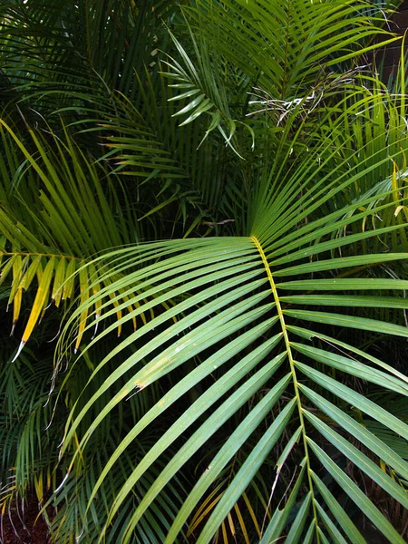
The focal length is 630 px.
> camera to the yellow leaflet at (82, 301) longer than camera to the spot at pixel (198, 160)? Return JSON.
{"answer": false}
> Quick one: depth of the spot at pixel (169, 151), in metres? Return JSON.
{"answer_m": 1.941}
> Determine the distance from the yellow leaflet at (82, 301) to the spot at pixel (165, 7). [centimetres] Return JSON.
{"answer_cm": 106.0}
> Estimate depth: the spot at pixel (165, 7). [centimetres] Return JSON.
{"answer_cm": 205.6}
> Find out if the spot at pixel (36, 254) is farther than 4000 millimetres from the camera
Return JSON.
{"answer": false}
